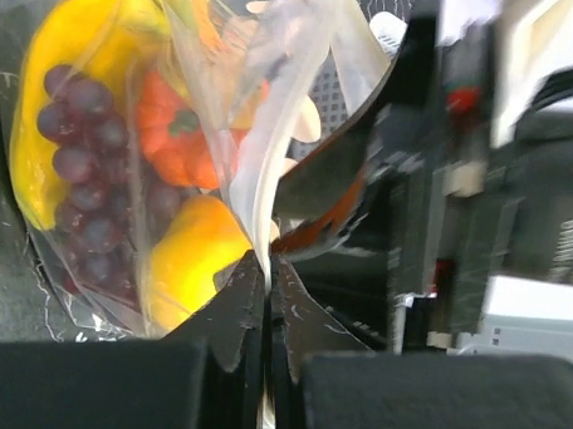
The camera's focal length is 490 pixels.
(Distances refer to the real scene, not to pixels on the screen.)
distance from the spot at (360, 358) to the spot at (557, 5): 10.5 centimeters
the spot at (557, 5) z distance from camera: 10.5 centimeters
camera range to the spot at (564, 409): 3.2 centimeters
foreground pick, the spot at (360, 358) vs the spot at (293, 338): the spot at (360, 358)
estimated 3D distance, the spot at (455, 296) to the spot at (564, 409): 12.4 centimeters
